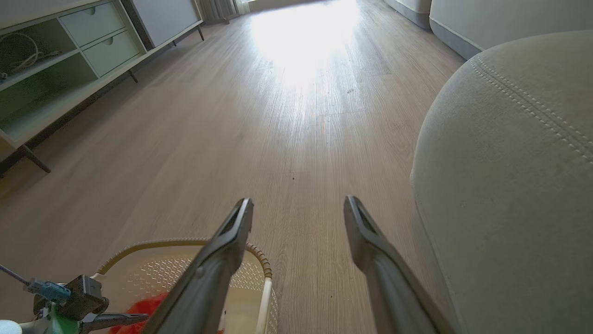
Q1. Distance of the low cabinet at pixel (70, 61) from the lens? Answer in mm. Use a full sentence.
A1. The z-distance from the camera to the low cabinet at pixel (70, 61) is 1104 millimeters.

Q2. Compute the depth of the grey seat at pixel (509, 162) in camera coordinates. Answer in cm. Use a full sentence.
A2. Measured from the camera, the grey seat at pixel (509, 162) is 19.8 centimeters away.

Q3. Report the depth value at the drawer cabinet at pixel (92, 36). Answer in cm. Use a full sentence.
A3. The drawer cabinet at pixel (92, 36) sits 114.6 centimeters from the camera.

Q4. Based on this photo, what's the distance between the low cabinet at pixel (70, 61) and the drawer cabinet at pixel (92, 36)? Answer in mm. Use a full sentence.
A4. The distance of the low cabinet at pixel (70, 61) from the drawer cabinet at pixel (92, 36) is about 169 millimeters.

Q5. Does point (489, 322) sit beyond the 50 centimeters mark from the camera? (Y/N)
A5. N

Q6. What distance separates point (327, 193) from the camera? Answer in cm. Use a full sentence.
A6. In this image, the depth of point (327, 193) is roughly 59.7 centimeters.

